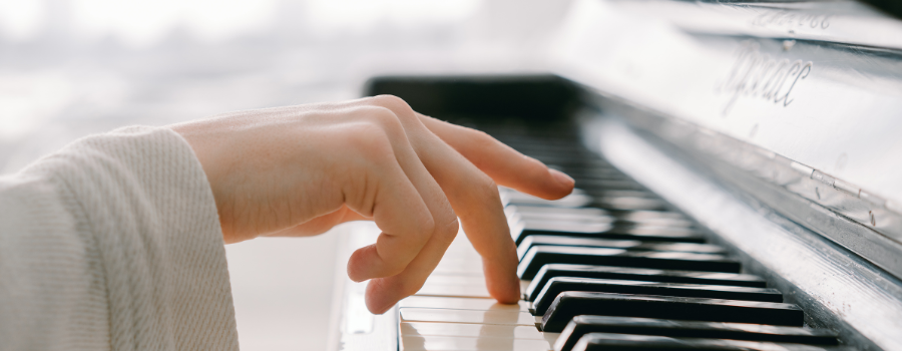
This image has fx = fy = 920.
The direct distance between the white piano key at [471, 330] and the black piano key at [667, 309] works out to 70 millimeters.
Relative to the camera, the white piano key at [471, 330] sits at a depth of 327 millimeters.
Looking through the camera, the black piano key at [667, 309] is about 324 millimeters away.
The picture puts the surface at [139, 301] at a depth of 293 millimeters.
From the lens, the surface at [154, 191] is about 304 millimeters away.
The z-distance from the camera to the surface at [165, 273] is 299 millimeters.
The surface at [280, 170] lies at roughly 319 millimeters from the camera.
